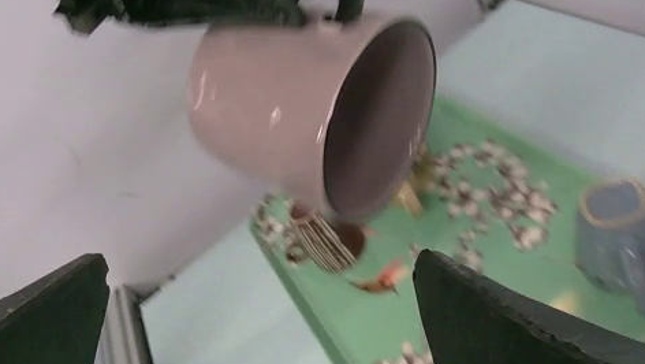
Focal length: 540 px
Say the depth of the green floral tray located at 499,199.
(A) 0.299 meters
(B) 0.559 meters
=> B
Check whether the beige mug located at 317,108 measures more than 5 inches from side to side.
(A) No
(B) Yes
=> A
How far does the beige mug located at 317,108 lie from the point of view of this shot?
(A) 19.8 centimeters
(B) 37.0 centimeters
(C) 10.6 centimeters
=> A
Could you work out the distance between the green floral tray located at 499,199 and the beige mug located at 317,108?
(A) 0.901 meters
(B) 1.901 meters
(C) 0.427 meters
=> C
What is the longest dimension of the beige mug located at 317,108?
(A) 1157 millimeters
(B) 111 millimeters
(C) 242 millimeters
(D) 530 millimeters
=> B
